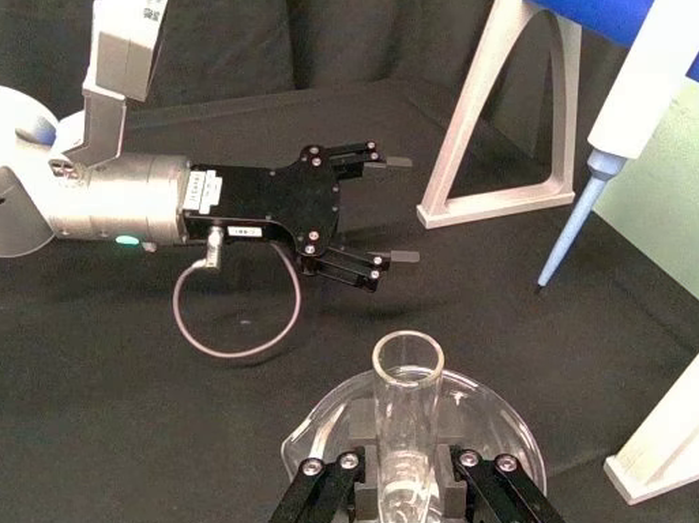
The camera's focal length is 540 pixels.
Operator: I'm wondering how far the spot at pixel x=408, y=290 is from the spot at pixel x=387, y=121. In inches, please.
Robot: Roughly 12.5in.
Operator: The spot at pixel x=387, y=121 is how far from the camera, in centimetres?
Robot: 69.1cm.
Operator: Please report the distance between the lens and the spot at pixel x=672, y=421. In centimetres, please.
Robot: I'd say 27.9cm.
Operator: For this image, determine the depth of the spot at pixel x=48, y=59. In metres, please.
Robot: I'd estimate 0.653m.
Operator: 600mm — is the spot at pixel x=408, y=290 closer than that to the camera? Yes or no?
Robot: yes
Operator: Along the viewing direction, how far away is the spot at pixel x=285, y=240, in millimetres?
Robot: The depth is 348mm.
